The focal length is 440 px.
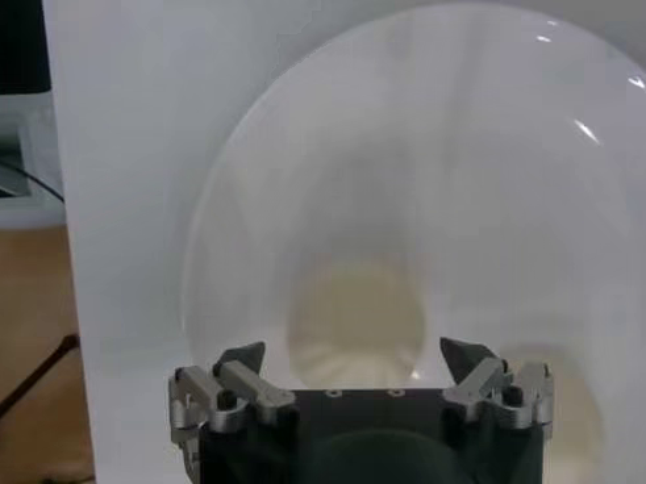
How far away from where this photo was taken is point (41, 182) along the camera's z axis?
2.336 feet

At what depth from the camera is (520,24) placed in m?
0.230

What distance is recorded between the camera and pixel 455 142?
0.250m

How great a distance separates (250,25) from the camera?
0.825 ft

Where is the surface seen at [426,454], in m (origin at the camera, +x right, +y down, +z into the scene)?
(0.031, 0.063, 0.127)

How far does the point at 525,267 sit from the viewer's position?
26.0 cm

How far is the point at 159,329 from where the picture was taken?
25.9 cm

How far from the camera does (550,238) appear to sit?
0.259 metres

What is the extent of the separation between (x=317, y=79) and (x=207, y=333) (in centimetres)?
14.8

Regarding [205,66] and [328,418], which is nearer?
[328,418]

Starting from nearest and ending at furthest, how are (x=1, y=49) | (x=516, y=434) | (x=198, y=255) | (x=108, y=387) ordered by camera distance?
(x=516, y=434), (x=198, y=255), (x=108, y=387), (x=1, y=49)

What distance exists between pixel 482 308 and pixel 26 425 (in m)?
1.137

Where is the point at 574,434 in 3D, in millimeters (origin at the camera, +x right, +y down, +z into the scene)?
(159, 122, 265)

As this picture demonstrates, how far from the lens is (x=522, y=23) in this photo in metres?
0.230

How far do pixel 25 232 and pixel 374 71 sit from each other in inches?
38.98

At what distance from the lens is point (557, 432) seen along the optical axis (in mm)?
265

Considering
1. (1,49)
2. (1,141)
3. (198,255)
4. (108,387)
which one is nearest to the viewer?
(198,255)

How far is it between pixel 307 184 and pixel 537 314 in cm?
16.2

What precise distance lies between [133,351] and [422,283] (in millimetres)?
177

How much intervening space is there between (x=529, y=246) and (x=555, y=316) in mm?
47

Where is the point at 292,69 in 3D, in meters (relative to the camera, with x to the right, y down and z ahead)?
(-0.016, -0.089, 0.226)

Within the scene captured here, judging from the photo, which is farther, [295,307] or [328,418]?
[295,307]

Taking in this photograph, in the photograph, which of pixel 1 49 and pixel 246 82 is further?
pixel 1 49
